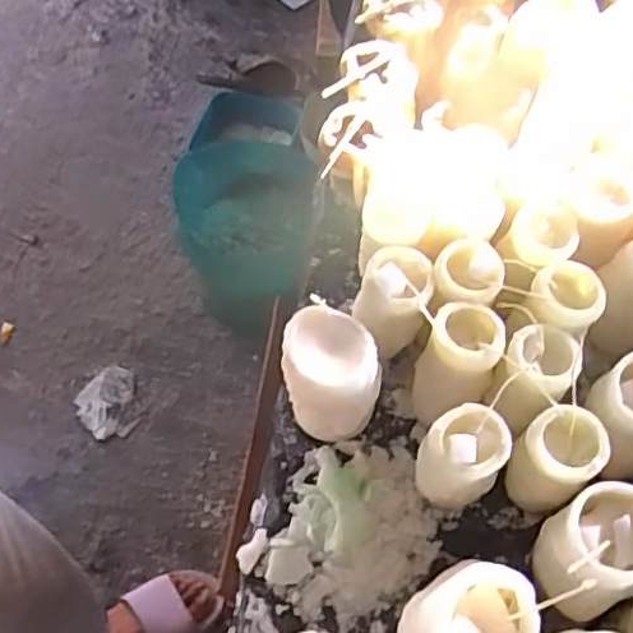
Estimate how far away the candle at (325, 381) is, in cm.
54.6
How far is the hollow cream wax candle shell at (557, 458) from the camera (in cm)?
51.9
